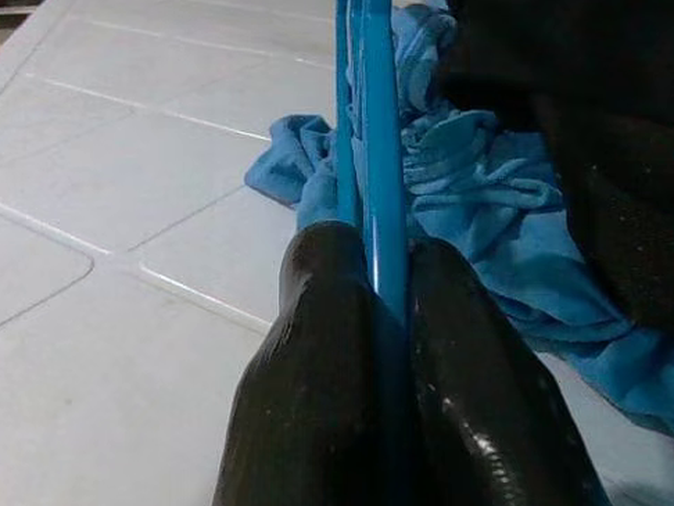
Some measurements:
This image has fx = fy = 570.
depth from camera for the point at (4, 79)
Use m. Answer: 0.380 m
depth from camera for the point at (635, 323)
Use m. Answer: 0.141 m
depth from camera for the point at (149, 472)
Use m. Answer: 0.150 m
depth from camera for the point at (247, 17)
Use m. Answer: 0.499 m
